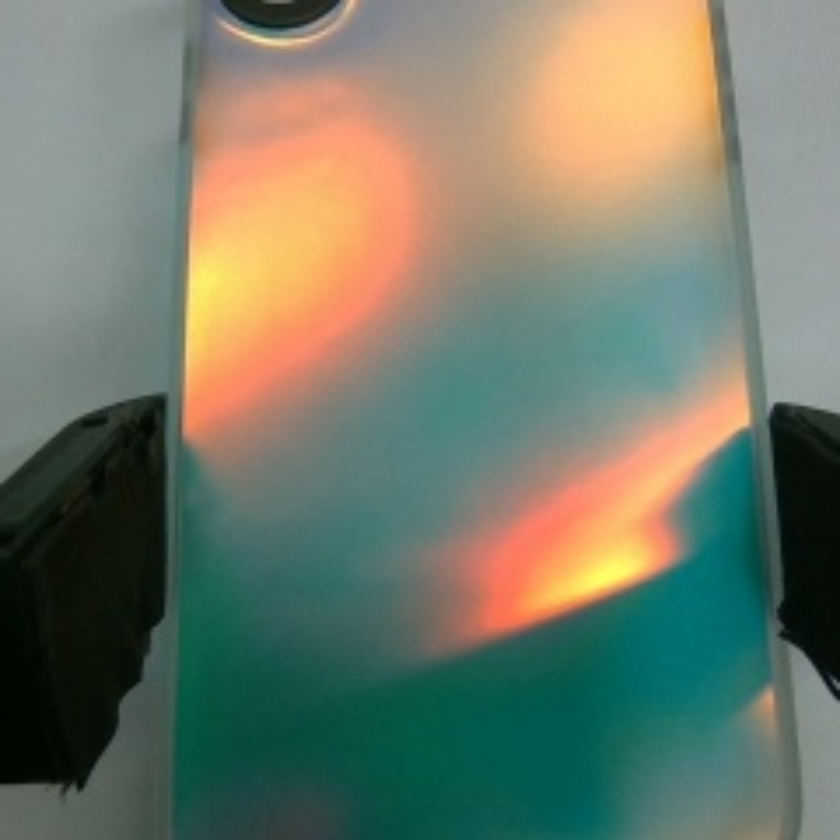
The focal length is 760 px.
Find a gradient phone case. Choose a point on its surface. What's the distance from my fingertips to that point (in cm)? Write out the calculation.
Where the fingertips would meet: at (460, 471), depth ≈ 11.4 cm
Gradient phone case: at (481, 652), depth ≈ 8.0 cm
Forward = object depth - fingertip depth = 8.0 - 11.4 = -3.4 cm
Right of the fingertips ≈ -0.1 cm
Down from the fingertips ≈ 1.7 cm
Total distance = sqrt(forward^2 + right^2 + down^2) = sqrt((-3.4)^2 + (-0.1)^2 + 1.7^2) = 3.8 cm
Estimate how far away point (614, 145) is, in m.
0.09
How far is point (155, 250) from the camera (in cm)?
13.3
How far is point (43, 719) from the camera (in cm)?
6.6
